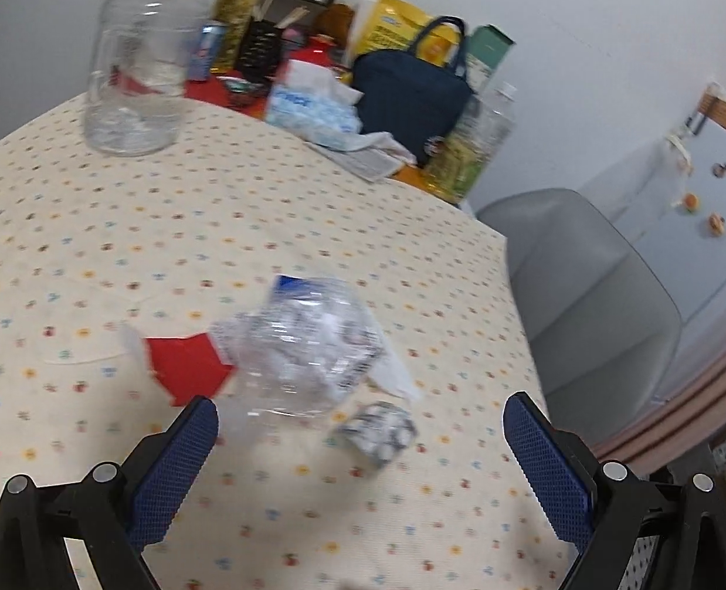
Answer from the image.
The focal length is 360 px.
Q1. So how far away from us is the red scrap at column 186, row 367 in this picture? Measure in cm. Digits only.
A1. 20.1

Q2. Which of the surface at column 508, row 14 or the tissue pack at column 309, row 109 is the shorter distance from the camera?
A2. tissue pack at column 309, row 109

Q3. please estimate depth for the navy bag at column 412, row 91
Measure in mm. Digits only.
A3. 544

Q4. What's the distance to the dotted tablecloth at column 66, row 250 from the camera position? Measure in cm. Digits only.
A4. 20.3

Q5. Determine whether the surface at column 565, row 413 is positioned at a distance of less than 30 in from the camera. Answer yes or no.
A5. Yes

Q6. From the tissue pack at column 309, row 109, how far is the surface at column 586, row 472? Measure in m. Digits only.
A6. 0.522

